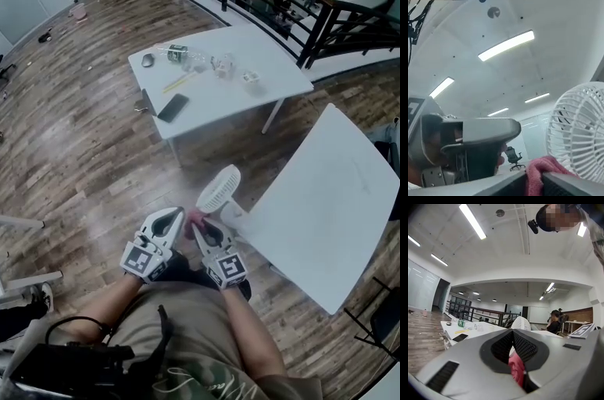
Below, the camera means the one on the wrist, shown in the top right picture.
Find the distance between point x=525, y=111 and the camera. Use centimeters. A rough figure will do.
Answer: around 561 centimeters
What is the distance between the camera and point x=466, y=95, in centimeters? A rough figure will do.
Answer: around 481 centimeters
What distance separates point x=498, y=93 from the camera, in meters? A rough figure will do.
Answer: around 5.25 meters
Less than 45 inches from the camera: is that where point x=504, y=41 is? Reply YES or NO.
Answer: NO
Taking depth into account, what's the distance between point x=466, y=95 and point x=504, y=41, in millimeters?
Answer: around 3554 millimeters
